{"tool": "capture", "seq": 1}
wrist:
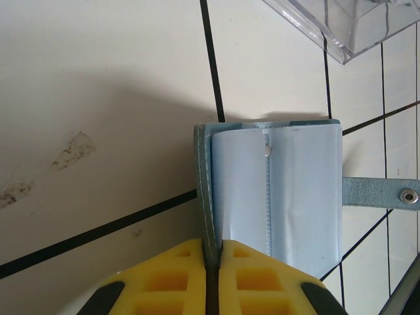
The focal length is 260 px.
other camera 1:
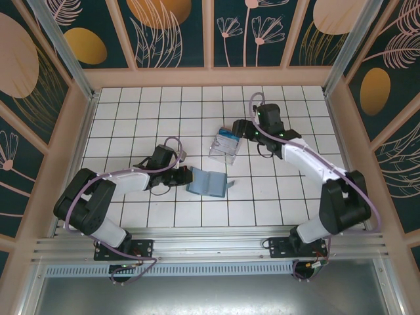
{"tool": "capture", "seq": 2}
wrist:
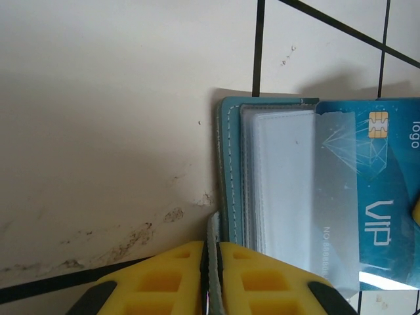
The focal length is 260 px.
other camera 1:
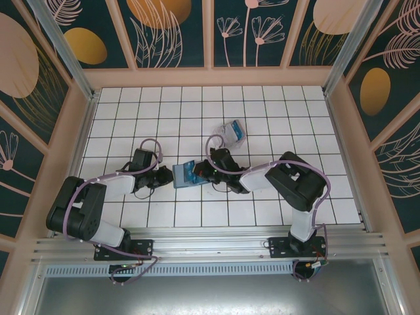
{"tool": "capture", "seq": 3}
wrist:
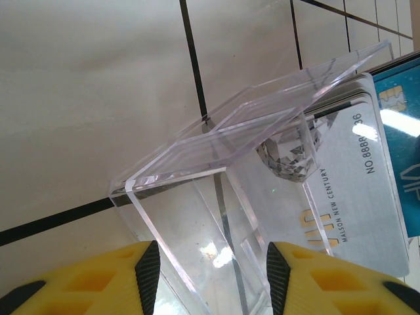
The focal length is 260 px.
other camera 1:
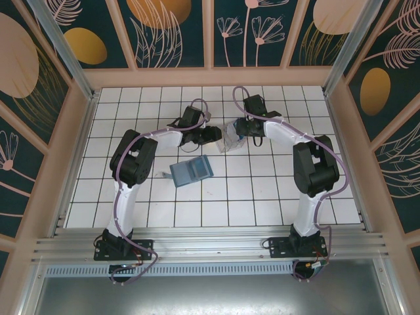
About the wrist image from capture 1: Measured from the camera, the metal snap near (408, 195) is 151 millimetres away.
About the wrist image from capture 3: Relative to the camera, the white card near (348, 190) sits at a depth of 100 millimetres.
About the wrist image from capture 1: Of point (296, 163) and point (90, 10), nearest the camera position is point (90, 10).
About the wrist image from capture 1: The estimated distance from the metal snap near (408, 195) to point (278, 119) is 90 millimetres.
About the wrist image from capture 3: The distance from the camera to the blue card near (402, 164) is 110 millimetres.
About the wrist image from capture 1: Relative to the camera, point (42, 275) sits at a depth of 82 millimetres.
